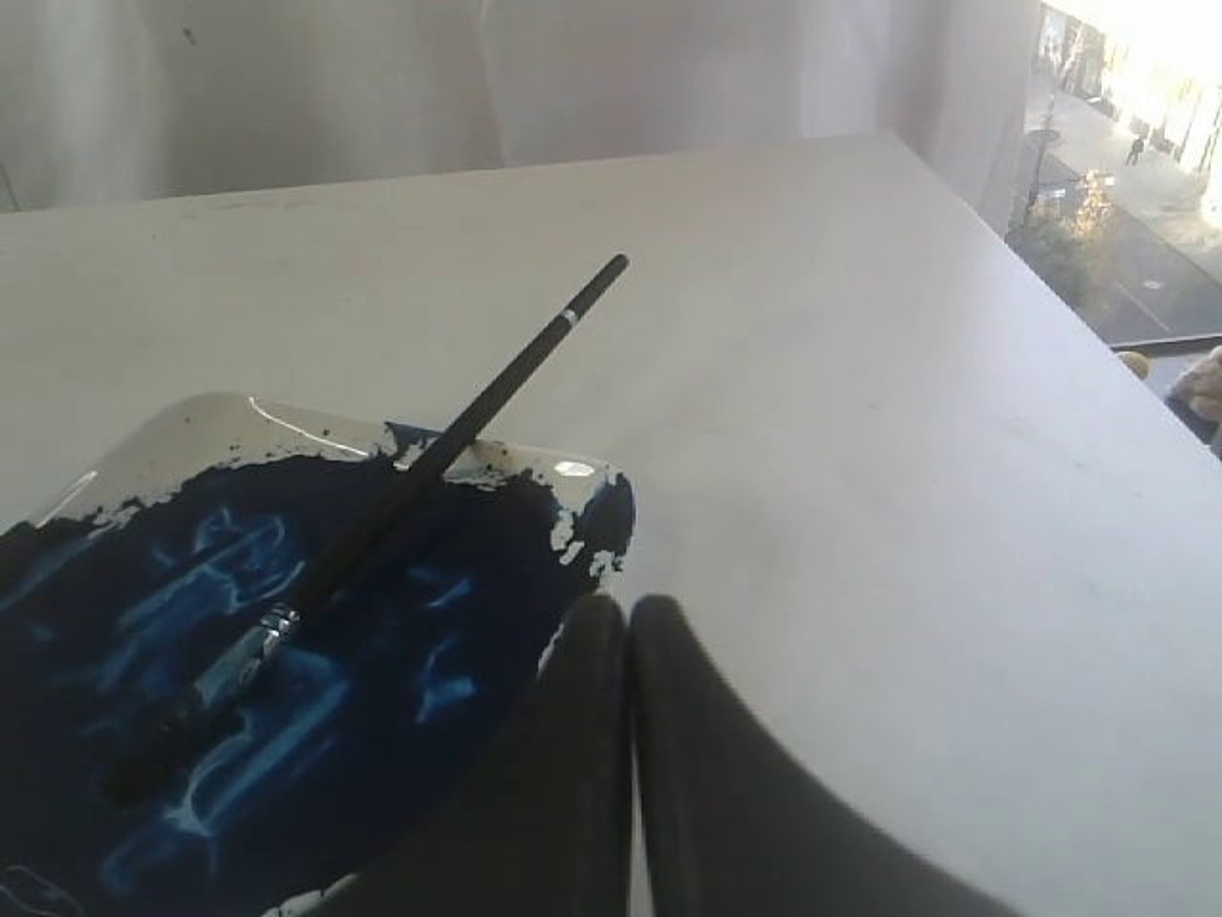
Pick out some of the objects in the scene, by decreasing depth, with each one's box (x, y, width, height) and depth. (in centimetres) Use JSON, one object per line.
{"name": "dark blue painted tray", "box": [0, 395, 634, 522], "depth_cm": 37.3}
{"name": "black stick", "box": [101, 254, 527, 554], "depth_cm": 30.3}

